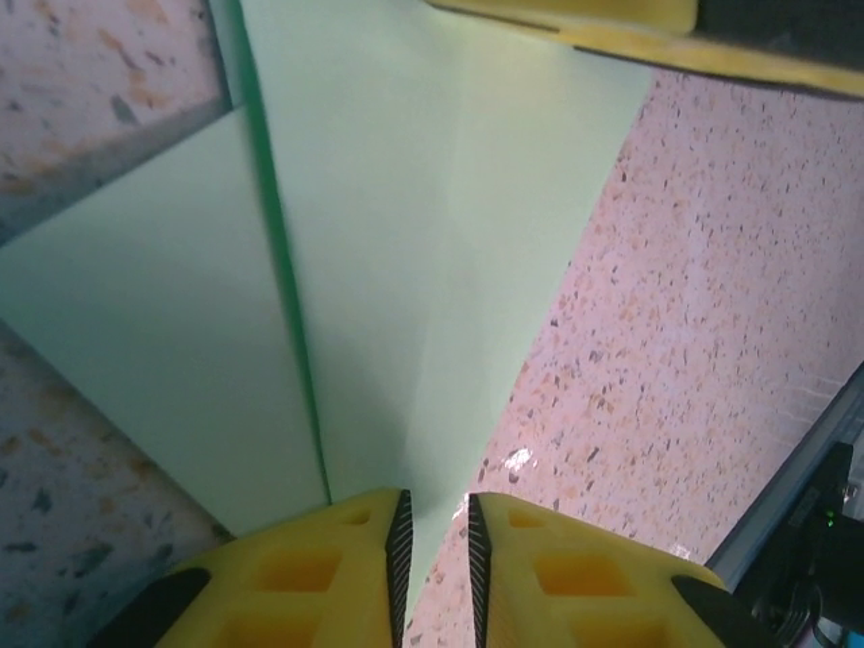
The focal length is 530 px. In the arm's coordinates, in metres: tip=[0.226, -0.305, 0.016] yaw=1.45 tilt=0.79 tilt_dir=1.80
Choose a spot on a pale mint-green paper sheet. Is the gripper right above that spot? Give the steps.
Pale mint-green paper sheet: pixel (446, 142)
Going straight down, the gripper lands at: (412, 499)
Error right in the picture ≈ 0.007 m
Error up in the picture ≈ 0.064 m
Picture right, in the arm's axes = (cos(yaw), sin(yaw)) = (cos(1.45), sin(1.45)) = (0.121, 0.993)
Picture up, in the arm's axes = (-sin(yaw), cos(yaw)) = (-0.993, 0.121)
Move = error right × picture right + error up × picture up = 0.007 × (0.121, 0.993) + 0.064 × (-0.993, 0.121) = (-0.063, 0.015) m
Target = tip + move = (0.226, -0.305) + (-0.063, 0.015) = (0.163, -0.290) m
Distance to move = √((-0.063)² + 0.015²) = 0.065 m
Lined up (within 0.02 m)? 0.065 ≥ 0.02, so no
